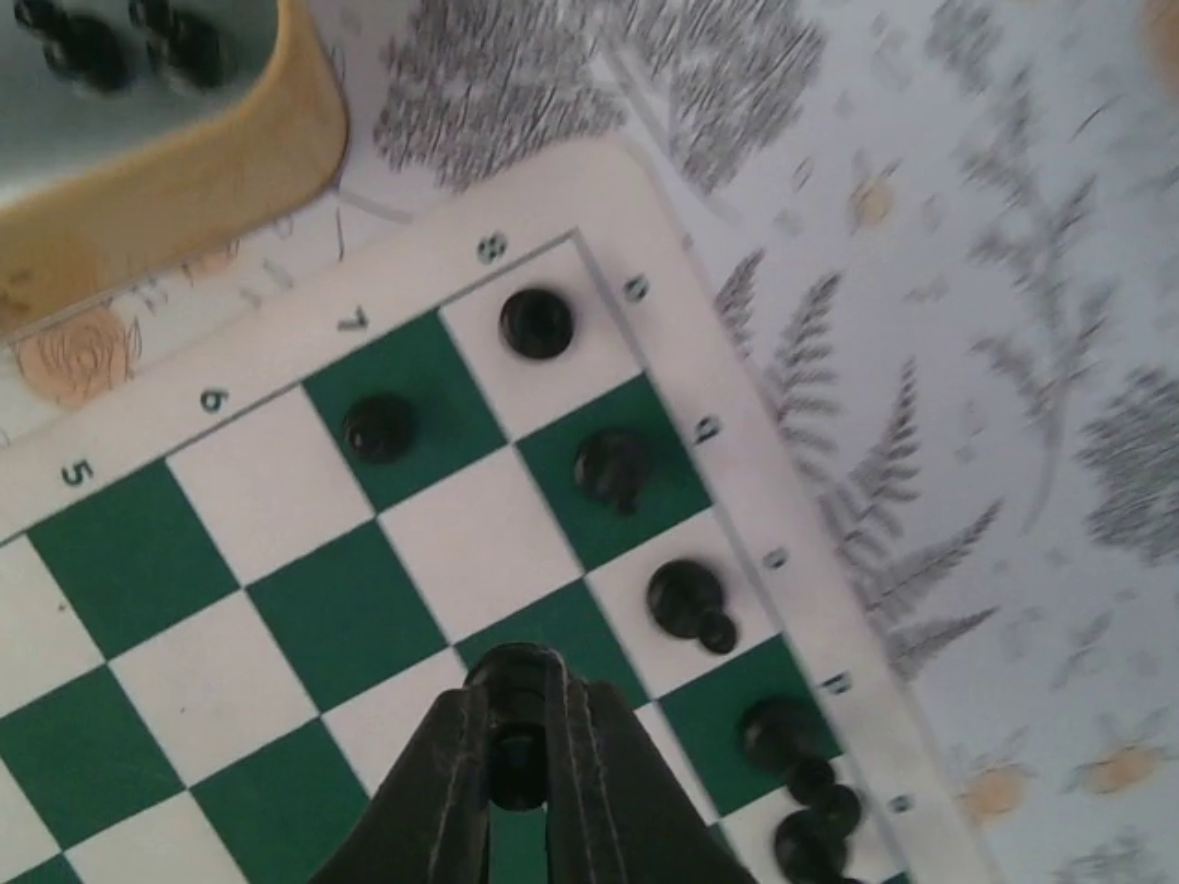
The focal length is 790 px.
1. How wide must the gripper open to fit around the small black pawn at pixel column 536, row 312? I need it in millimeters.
The small black pawn at pixel column 536, row 312: about 17 mm.
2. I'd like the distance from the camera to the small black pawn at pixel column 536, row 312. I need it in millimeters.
Roughly 182 mm.
